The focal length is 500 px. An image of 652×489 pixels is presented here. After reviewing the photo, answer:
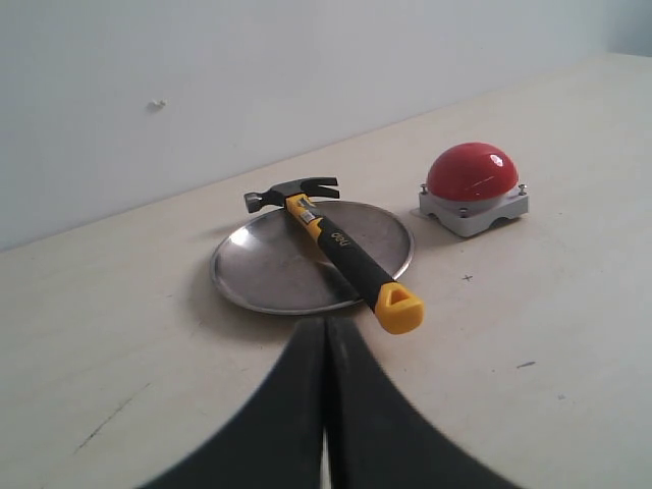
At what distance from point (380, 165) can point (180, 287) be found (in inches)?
12.98

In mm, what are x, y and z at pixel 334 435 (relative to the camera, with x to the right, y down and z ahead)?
(2, 39, 91)

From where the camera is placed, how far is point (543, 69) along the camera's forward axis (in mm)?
960

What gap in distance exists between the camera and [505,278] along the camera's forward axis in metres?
0.450

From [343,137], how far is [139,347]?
485 millimetres

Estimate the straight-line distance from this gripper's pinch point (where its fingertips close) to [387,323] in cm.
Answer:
25.2

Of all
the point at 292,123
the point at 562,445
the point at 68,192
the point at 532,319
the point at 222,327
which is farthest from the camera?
the point at 292,123

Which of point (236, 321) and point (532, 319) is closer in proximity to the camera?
point (532, 319)

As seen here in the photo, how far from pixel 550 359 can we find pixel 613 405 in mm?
50

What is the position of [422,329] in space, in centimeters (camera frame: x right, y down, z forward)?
(8.0, 8.7, 40.8)

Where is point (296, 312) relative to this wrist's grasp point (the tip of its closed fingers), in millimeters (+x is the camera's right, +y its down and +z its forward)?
(-25, 46, 310)

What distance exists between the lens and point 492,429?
12.65 inches

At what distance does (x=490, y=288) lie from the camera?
441 mm

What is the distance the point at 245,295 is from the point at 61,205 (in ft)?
1.085

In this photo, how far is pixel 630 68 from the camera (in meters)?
0.917

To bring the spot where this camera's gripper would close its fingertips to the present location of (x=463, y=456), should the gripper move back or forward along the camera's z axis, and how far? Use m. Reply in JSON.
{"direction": "back", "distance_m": 0.053}

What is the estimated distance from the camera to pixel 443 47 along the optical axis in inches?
32.62

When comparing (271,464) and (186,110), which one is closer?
(271,464)

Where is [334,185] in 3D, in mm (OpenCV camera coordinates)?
(13, -45, 621)

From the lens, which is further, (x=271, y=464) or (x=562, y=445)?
(x=562, y=445)

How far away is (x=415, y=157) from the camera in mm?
710

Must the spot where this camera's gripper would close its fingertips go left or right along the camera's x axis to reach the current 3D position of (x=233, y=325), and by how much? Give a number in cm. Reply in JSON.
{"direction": "left", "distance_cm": 8.2}

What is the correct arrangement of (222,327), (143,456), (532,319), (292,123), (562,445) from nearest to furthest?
(562,445) → (143,456) → (532,319) → (222,327) → (292,123)

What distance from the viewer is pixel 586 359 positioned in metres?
0.360

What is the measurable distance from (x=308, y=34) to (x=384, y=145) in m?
0.195

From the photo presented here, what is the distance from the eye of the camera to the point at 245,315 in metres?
0.457

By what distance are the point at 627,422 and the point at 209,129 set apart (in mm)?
576
